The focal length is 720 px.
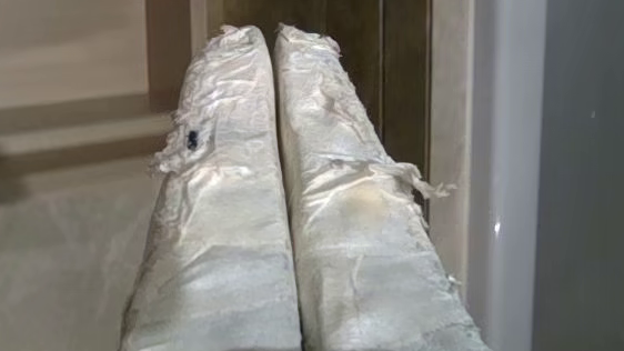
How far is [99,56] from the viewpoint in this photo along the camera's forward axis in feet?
2.393

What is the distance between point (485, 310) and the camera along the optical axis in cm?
61.9

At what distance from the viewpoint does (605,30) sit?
57.3 centimetres

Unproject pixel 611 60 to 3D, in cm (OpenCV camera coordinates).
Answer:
(22.5, -8.9, 57.6)

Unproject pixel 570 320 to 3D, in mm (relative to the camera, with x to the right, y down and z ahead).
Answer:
(207, 116, 639)

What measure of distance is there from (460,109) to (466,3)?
8.2 centimetres

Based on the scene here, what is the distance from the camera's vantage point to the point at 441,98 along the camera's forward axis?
0.574 meters

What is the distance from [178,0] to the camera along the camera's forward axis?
672 mm

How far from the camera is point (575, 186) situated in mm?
606

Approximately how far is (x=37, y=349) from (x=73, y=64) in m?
0.518

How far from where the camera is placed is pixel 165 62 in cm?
72.7

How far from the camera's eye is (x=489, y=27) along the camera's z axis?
1.813 ft

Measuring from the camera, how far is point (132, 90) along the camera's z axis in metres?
0.762

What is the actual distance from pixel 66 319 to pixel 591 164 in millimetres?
775

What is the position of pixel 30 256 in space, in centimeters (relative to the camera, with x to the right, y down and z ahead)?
(-40.2, 11.7, 100.0)

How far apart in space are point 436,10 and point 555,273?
241 mm

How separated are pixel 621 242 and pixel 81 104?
50.9 centimetres
